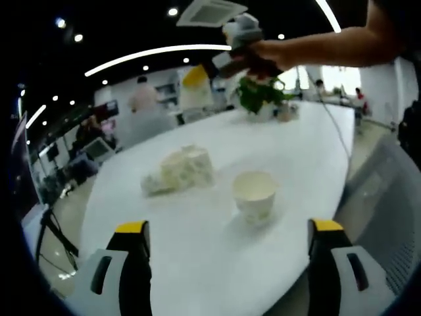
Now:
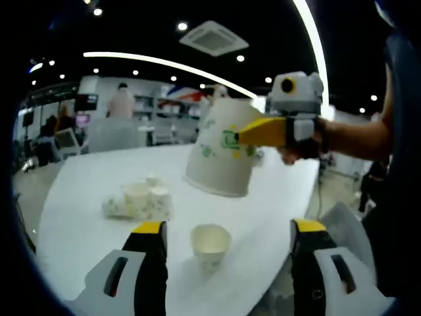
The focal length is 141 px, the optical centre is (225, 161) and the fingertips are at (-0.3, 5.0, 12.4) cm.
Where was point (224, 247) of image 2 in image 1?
[271, 191]
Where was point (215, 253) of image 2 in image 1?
[262, 200]
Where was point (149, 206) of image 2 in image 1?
[188, 171]
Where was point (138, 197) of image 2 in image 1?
[175, 165]
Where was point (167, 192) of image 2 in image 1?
[204, 153]
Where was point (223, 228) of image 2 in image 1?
[267, 173]
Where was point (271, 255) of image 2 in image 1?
[325, 194]
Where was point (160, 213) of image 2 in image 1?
[201, 176]
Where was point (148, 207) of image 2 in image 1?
[188, 172]
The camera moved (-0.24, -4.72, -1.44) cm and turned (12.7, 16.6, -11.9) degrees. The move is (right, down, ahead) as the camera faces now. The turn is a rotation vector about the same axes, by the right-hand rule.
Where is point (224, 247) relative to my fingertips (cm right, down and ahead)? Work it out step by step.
Same point in image 1: (271, 191)
Lens distortion: too large to triangulate
Depth by eye ≈ 21.1 cm
Right of the camera ≈ -0.1 cm
Down from the camera ≈ 14.9 cm
Offset = (right, down, depth) - fingertips = (-0.1, 14.9, 21.1) - (-0.3, 5.0, 12.4) = (0.2, 9.9, 8.7) cm
Between the fingers? no
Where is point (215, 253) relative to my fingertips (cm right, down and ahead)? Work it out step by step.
Same point in image 1: (262, 200)
Lens distortion: too large to triangulate
Depth by eye ≈ 18.5 cm
Right of the camera ≈ -1.5 cm
Down from the camera ≈ 14.3 cm
Offset = (right, down, depth) - fingertips = (-1.5, 14.3, 18.5) - (-0.3, 5.0, 12.4) = (-1.2, 9.3, 6.1) cm
Between the fingers? no
